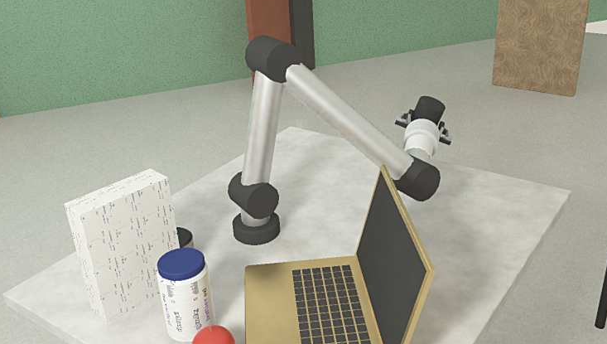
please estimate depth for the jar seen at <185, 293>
98.3 centimetres.
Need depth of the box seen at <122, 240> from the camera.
106.3 centimetres.
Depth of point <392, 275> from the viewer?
98.5 centimetres.
